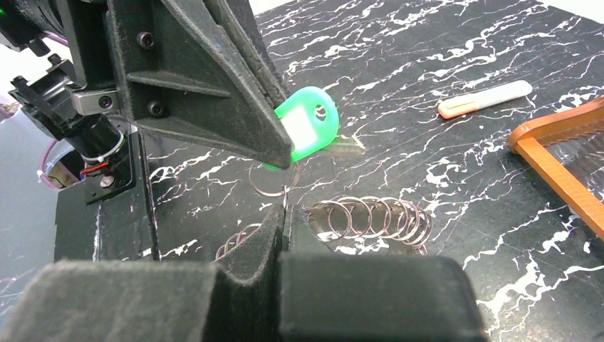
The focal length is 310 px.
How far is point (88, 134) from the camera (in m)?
0.426
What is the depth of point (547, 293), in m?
0.256
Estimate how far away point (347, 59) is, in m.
0.523
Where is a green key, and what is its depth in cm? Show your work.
Pixel: (306, 132)
Opposite edges: (298, 90), (319, 150)
Apparent size = √((319 − 298)² + (150 − 90)²) = 64 px
Physical size ≈ 2.2 cm
Distance from the camera = focal length × physical size / apparent size = 310 × 2.2 / 64 = 10.7 cm
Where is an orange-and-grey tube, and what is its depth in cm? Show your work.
Pixel: (485, 100)
Opposite edges: (438, 112), (529, 84)
Apparent size = √((529 − 438)² + (112 − 84)²) = 95 px
Physical size ≈ 12.2 cm
Distance from the camera = focal length × physical size / apparent size = 310 × 12.2 / 95 = 39.8 cm
